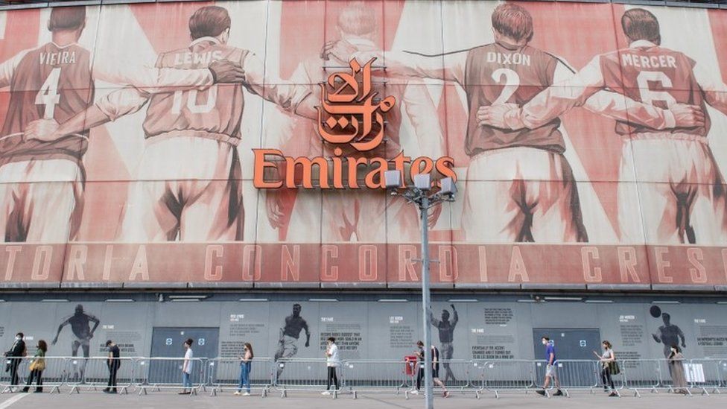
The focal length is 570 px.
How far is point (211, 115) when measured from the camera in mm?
25797

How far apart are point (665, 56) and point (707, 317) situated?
12336 mm

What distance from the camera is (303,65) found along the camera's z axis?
26.4 metres

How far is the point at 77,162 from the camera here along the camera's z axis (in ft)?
83.4

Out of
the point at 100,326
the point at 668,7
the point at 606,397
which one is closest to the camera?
the point at 606,397

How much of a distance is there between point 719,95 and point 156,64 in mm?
26589

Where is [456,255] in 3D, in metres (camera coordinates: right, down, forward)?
(3.94, 2.15, 24.22)

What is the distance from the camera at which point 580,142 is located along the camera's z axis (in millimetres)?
25734

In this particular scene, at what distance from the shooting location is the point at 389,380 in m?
22.4

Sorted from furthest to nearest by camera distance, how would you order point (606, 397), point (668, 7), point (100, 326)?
1. point (668, 7)
2. point (100, 326)
3. point (606, 397)

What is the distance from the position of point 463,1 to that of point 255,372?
63.9 feet

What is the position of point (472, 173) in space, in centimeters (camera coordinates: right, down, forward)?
(482, -135, 2520)

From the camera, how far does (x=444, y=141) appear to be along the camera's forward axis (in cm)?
2561

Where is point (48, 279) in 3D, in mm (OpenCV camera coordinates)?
(-13273, 3166, 24000)

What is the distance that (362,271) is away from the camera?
78.5 feet

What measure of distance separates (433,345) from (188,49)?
17.5 metres

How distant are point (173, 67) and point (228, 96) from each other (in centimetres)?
313

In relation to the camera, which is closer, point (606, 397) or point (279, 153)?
point (606, 397)

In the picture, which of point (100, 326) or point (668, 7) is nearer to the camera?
point (100, 326)

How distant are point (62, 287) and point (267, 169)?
9.82 m

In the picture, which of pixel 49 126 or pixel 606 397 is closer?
pixel 606 397

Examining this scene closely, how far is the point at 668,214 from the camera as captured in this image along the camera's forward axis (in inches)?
987

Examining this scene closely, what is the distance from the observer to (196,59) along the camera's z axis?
26672 millimetres
